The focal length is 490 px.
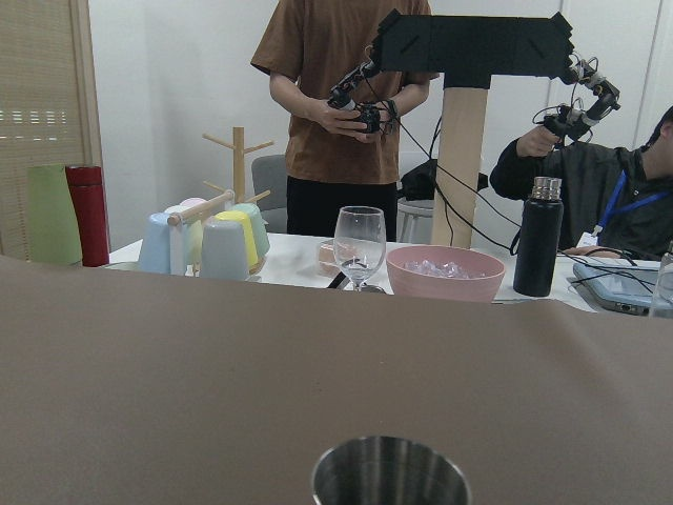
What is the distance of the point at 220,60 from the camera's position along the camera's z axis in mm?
2459

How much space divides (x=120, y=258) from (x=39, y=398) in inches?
28.73

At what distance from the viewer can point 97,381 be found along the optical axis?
0.41 m

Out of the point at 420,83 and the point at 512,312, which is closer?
the point at 512,312

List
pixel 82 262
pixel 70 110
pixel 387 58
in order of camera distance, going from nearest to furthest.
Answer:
pixel 82 262
pixel 387 58
pixel 70 110

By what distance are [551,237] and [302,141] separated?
2.904 ft

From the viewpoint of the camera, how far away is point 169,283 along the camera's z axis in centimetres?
63.7

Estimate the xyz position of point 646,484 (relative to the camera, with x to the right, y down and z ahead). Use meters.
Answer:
(0.201, 0.149, 0.315)

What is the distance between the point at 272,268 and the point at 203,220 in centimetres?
25.9

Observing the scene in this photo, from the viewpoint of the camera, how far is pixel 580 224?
158.4 centimetres

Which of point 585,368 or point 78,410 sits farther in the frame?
point 585,368

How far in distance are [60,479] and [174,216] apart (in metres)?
0.45

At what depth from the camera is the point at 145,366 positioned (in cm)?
43.3

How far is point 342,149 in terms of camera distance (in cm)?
152.9

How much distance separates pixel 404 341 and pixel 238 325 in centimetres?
17.7

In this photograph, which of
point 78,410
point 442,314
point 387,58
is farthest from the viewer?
point 387,58

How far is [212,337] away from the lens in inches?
19.52

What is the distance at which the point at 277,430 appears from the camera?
0.35 meters

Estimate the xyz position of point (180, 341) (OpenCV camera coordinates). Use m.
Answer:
(-0.155, 0.085, 0.483)

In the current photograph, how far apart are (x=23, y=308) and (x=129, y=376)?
0.22 metres

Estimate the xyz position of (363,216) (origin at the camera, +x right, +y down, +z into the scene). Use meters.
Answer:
(0.036, -0.054, 0.672)

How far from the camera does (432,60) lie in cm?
111.3
